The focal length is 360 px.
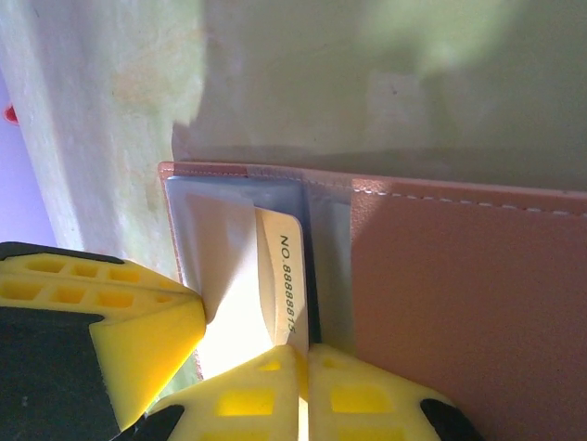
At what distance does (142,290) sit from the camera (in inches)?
4.68

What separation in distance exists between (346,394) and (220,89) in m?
0.088

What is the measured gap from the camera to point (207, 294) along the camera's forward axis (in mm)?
126

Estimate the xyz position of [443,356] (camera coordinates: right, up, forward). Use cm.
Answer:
(2.8, -2.5, 6.6)

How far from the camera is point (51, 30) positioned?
9.13 inches

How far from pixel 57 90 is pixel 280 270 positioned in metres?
0.267

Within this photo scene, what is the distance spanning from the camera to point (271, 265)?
9.1 cm

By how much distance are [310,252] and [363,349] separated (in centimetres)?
2.6

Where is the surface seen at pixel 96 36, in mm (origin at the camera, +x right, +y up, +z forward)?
(-95, 89, 174)

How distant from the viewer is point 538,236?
0.167ft

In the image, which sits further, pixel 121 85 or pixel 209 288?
pixel 121 85

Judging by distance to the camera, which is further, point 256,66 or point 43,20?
point 43,20

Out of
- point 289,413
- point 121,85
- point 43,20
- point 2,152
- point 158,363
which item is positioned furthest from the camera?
point 2,152

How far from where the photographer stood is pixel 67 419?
0.311 feet

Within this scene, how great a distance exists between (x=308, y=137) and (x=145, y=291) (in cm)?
7.5

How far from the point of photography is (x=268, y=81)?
3.56 inches

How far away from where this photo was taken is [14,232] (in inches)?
22.55

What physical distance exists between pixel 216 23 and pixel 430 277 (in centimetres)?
8.7

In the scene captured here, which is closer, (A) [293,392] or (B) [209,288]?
(A) [293,392]

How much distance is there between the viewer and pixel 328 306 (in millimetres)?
90

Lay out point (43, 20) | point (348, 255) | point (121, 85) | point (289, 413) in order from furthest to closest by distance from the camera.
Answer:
point (43, 20) → point (121, 85) → point (348, 255) → point (289, 413)

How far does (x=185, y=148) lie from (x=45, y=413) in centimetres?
9.1

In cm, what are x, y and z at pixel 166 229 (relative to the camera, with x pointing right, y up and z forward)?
(-6.1, -0.4, 17.3)
